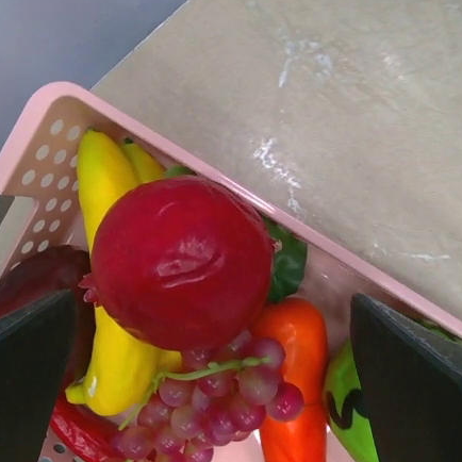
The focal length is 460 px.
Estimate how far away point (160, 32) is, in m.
0.30
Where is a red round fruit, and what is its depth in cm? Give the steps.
Position in the image: (182, 246)
Endpoints: (108, 212), (256, 315)
Size in the image = sqrt((256 - 108)**2 + (315 - 212)**2) = 180 px
Real size ~ 7.1 cm
Depth = focal length * real size / size in the image = 460 * 7.1 / 180 = 18.1 cm
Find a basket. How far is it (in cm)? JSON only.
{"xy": [31, 171], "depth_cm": 24.0}
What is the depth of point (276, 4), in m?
0.28
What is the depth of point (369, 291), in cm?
27.7
